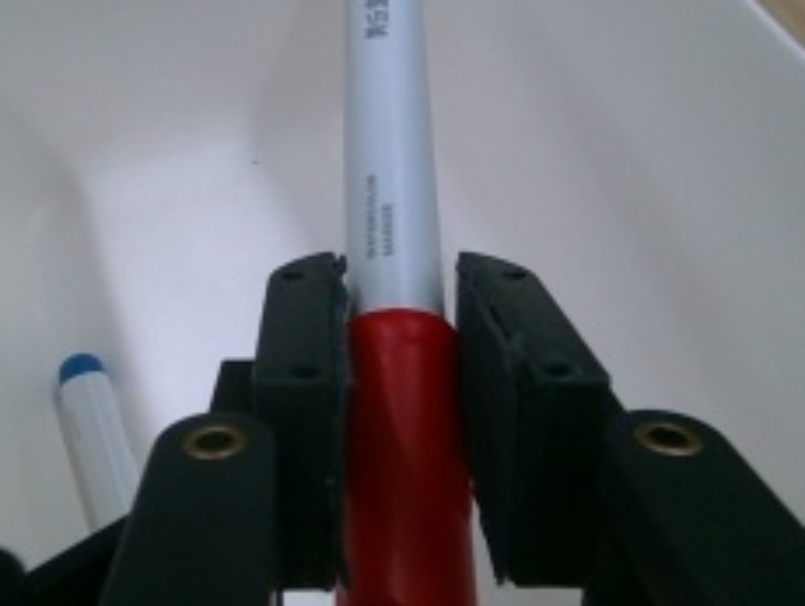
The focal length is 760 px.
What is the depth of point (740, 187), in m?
0.167
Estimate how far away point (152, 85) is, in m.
0.266
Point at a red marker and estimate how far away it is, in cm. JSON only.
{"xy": [390, 243], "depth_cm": 10.6}
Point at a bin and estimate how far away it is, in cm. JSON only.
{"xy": [754, 194], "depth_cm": 16.4}
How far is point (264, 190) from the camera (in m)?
0.293
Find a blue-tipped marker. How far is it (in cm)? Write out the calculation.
Position in the image: (92, 425)
Endpoints: (69, 446), (122, 430)
Size in the image = √((122 − 69)² + (446 − 430)²) = 55 px
Physical size ≈ 1.6 cm
Depth = focal length × physical size ÷ size in the image = 760 × 1.6 ÷ 55 = 22.1 cm
